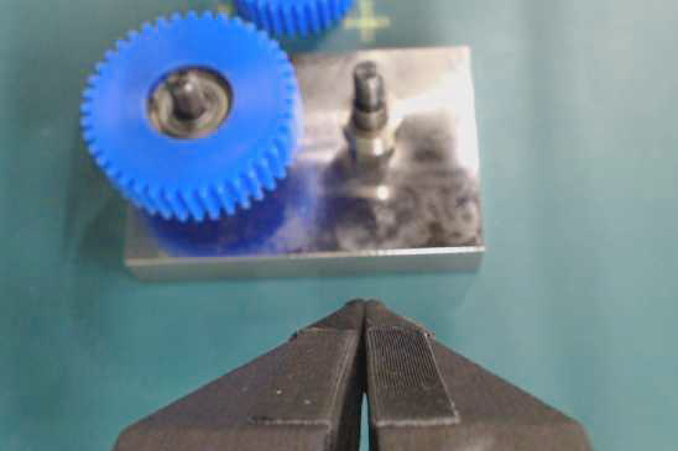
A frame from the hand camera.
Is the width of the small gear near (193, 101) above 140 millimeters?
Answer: no
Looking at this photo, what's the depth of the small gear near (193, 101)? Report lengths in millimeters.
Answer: Its depth is about 281 millimeters.
